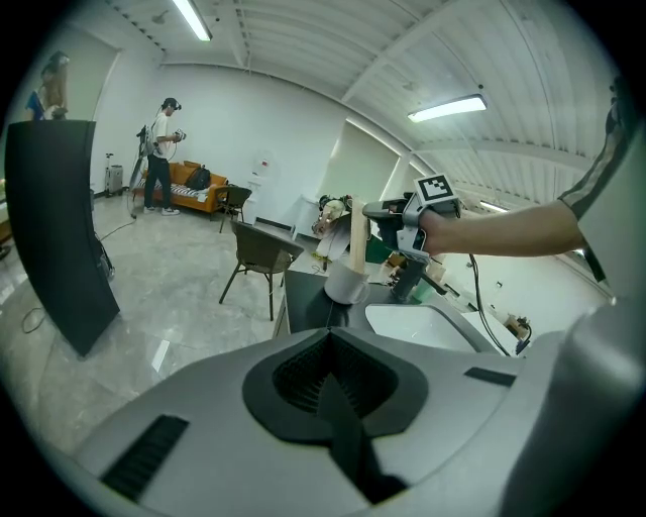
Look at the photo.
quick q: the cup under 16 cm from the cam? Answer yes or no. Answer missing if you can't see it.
no
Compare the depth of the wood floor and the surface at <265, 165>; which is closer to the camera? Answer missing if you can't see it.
missing
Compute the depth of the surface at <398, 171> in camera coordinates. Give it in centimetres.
314 cm
